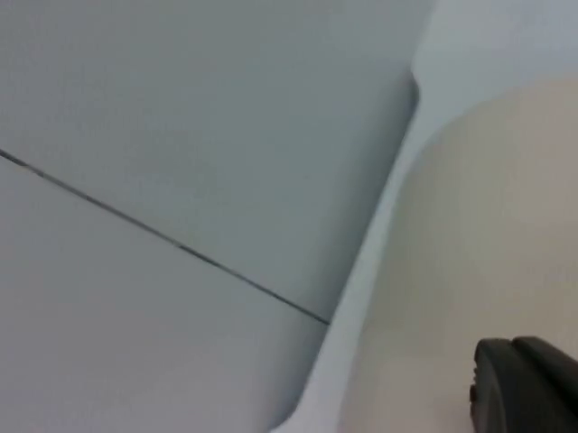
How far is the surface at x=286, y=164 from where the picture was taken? 18.7 inches
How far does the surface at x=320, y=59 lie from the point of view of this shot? 18.9 inches
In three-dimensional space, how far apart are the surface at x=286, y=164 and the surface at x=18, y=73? 8.9 inches
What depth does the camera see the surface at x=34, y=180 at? 12.6 inches
